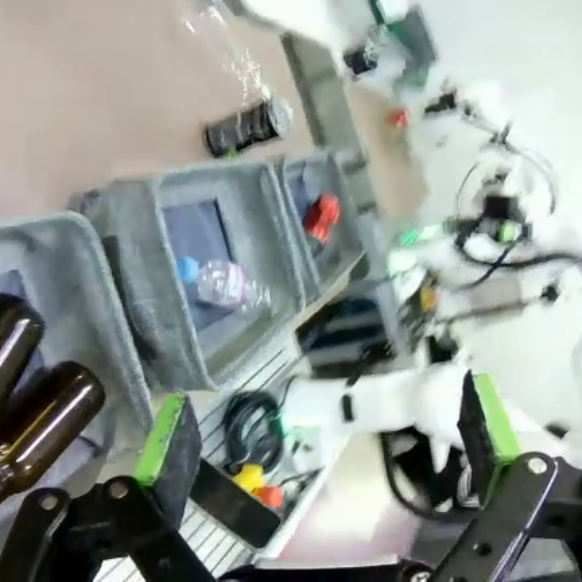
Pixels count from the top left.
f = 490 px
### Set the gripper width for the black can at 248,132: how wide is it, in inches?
Around 2.1 inches, I'd say.

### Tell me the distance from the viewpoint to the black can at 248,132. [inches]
I'd say 26.3 inches.

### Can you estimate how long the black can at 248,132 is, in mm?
133 millimetres.

